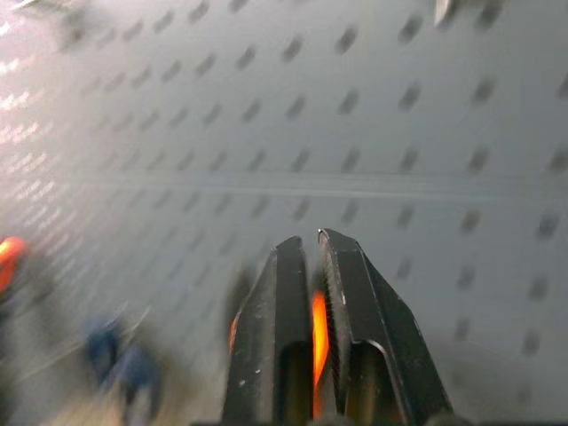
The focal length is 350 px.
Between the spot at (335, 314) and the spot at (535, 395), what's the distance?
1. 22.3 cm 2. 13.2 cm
2
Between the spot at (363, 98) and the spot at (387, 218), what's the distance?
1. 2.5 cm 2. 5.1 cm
2
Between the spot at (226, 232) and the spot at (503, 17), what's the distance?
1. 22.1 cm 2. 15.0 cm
2
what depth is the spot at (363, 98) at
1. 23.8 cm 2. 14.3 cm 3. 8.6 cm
2
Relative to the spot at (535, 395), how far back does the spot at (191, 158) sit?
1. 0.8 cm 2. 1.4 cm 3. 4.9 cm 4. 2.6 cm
3
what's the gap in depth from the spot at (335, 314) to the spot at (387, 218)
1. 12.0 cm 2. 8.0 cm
2
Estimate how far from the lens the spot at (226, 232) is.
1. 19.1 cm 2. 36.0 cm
1
